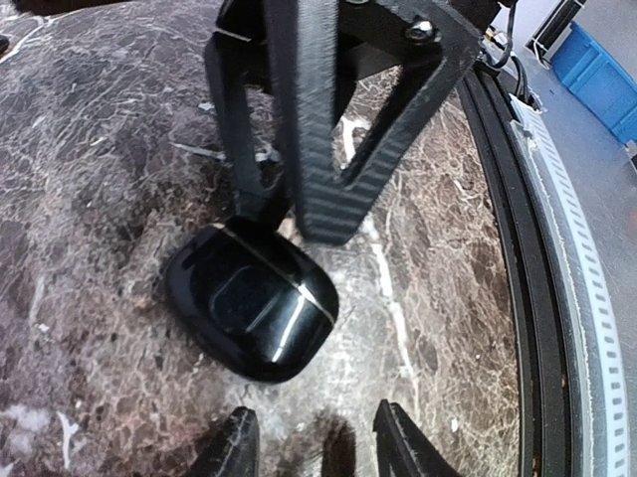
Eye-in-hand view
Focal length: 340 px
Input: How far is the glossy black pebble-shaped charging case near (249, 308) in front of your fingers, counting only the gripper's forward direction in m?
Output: 0.014 metres.
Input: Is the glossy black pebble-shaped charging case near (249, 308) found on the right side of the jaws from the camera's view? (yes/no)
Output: No.
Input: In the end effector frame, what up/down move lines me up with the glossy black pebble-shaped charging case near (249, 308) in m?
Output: Up by 0.032 metres.
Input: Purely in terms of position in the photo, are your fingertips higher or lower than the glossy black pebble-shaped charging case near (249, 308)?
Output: Lower.
